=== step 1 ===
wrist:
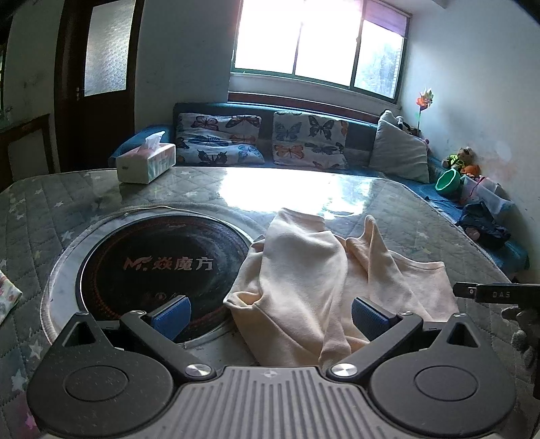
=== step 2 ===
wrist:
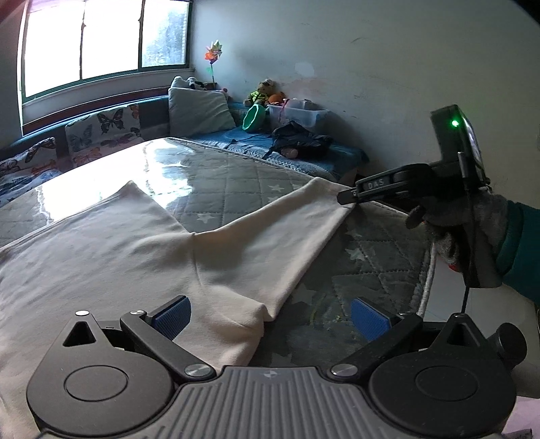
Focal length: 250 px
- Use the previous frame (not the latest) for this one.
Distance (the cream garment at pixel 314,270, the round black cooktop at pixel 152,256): 20 centimeters
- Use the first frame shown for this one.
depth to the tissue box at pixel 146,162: 42 centimeters
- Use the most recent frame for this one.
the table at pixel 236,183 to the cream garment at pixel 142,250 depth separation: 16 centimeters
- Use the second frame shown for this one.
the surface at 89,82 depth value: 160 centimeters
